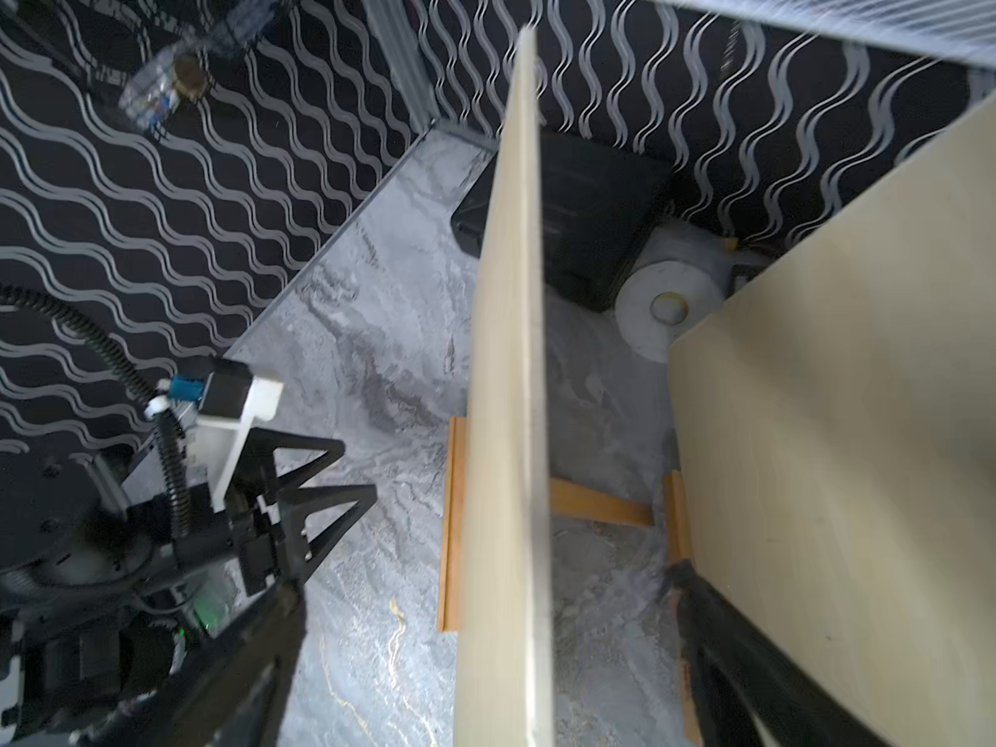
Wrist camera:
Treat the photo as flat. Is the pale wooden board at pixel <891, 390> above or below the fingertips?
above
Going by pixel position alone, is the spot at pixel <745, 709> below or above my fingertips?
below
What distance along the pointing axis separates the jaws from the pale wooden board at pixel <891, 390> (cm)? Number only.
13.4
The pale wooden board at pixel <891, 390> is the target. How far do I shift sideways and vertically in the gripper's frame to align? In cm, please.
right: 21.3 and down: 2.3
